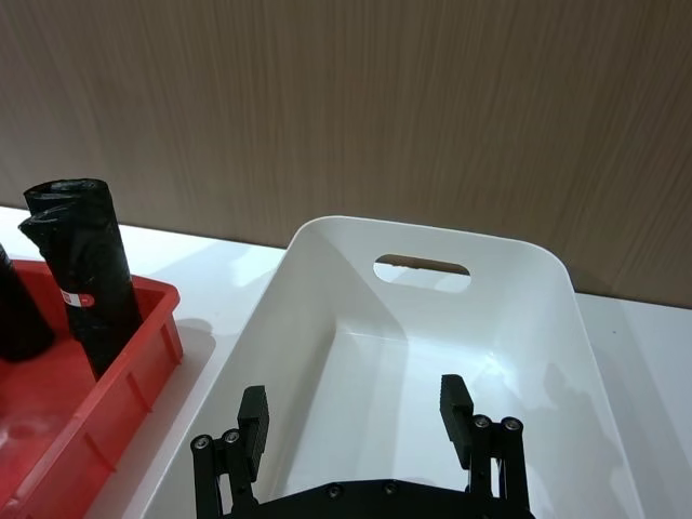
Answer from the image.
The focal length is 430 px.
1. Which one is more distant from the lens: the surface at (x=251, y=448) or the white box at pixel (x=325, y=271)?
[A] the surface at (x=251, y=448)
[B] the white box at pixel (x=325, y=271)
B
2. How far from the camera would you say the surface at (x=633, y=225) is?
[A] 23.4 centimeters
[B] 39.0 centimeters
B
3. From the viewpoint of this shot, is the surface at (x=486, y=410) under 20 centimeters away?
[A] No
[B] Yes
A
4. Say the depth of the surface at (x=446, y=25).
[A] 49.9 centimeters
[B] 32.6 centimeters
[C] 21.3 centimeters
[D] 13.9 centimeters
B
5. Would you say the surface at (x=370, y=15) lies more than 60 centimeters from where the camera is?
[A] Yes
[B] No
B
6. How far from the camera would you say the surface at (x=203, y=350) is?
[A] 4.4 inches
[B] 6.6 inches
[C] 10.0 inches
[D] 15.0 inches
D
